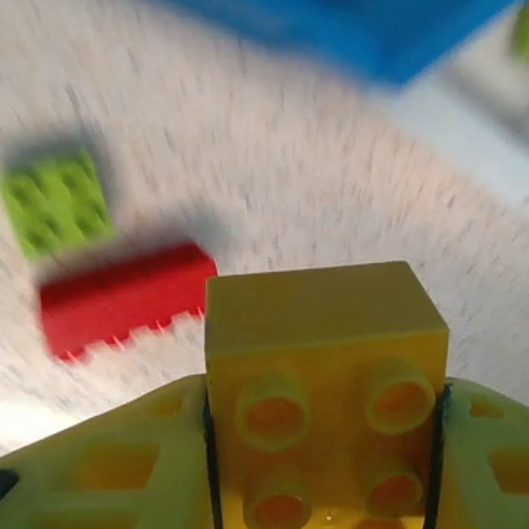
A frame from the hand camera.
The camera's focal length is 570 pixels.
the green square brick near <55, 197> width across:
1.2 inches
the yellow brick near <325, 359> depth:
2.9 inches
